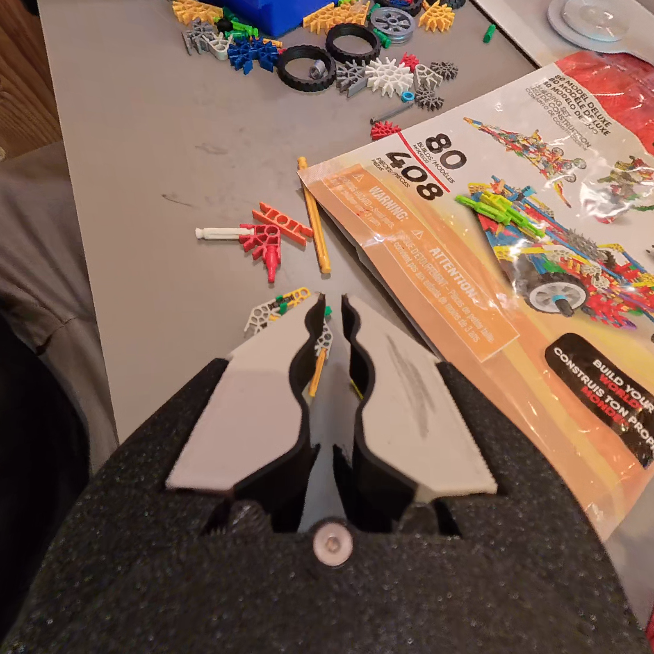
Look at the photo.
What's the camera's distance to pixel <345, 422>? Roughly is fine. Say it as you would aloud. -> One hundred sixty-three millimetres.
Can you tell if the white rod near <224, 234> is closer to the camera than pixel <244, 463>? Write 1 for yes and 0 for no. -> 0
The white rod near <224, 234> to pixel <345, 422>, how far? Roughly is fine. Say it as you would aloud. -> One hundred twenty-six millimetres.
